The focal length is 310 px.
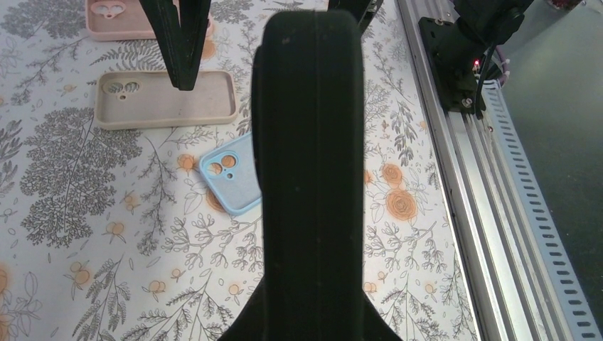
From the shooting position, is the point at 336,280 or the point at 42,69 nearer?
the point at 336,280

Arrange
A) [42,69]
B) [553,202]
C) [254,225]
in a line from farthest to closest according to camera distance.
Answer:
[553,202] → [42,69] → [254,225]

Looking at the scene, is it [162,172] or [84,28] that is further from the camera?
[84,28]

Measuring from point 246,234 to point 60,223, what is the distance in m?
0.170

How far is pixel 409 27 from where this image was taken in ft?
1.743

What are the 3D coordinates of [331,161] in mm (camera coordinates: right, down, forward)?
(5, -1, 52)

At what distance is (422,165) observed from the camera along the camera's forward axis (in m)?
0.401

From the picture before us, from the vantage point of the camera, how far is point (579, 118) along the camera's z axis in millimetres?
509

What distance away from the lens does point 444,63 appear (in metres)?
0.479

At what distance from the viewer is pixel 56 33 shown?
1.226 feet

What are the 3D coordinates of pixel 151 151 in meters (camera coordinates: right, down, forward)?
(-0.163, -0.019, 0.331)

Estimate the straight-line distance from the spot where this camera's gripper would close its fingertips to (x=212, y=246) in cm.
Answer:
22.7

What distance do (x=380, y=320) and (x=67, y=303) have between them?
0.299 metres

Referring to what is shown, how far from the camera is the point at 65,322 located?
248 millimetres

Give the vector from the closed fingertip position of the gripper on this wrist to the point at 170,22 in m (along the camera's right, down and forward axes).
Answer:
(-0.075, -0.116, 0.075)

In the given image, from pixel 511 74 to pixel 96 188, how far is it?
25.01 inches

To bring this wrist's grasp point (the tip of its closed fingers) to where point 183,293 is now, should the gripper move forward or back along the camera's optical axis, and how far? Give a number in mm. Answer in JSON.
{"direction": "forward", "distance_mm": 181}

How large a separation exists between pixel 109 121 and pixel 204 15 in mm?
202

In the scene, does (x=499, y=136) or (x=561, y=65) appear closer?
(x=499, y=136)

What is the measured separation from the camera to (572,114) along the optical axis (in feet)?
1.669

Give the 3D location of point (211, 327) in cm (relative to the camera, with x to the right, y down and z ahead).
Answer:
(-7.9, 13.7, 26.6)

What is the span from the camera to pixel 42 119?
1.053 ft

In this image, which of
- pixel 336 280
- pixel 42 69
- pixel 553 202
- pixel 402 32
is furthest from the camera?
pixel 402 32

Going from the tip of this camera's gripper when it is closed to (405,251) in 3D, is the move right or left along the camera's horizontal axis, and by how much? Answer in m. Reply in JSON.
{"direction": "right", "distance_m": 0.112}

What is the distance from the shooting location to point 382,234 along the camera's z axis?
34.4 cm

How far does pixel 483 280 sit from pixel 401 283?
0.100m

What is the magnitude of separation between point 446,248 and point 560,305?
0.140 m
